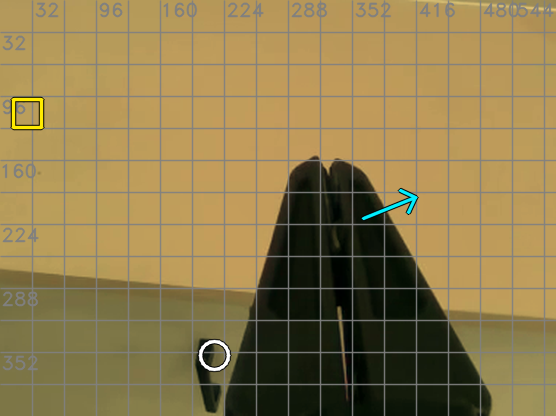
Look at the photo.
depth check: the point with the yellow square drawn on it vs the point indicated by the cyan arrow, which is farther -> It's the point with the yellow square drawn on it.
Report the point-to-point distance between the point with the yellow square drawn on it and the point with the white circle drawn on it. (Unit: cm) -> It comes to 27.3 centimeters.
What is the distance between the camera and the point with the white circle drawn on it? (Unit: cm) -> Roughly 41.3 centimeters.
